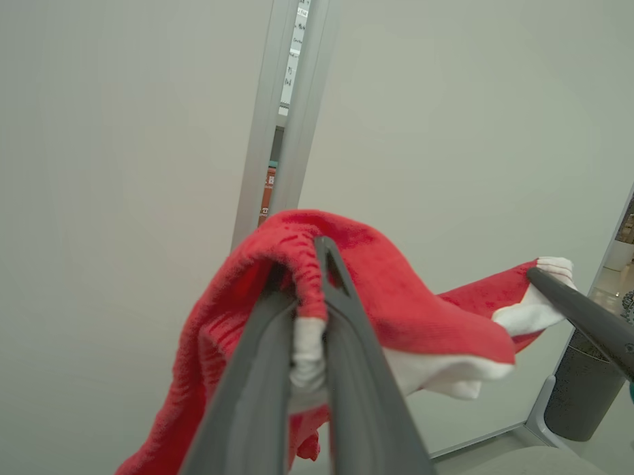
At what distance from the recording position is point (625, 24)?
64.3cm

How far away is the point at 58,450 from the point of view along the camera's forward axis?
406mm

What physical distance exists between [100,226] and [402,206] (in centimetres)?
42.0

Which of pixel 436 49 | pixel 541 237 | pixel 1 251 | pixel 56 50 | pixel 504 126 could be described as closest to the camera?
pixel 56 50

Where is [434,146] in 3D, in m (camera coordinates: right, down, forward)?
(0.185, -0.143, 0.527)

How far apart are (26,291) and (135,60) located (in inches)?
10.78

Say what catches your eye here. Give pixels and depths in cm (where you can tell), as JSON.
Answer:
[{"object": "garment", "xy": [406, 301]}, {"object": "pale wall", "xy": [33, 199], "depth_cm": 31.3}, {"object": "grey post", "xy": [283, 131], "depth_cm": 41.6}]

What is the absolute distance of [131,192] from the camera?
13.92 inches

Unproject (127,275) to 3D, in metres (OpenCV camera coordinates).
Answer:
(-0.223, 0.046, 0.380)

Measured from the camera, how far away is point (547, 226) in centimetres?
74.0

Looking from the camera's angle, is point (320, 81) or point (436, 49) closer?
point (320, 81)

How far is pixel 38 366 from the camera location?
364 millimetres

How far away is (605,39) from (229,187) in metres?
0.780

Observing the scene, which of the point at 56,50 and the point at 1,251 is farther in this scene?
the point at 1,251

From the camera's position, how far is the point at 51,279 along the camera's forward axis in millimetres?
344

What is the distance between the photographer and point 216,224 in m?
0.409

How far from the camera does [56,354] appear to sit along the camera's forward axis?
36.9 centimetres

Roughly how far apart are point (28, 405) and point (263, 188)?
39.3 centimetres
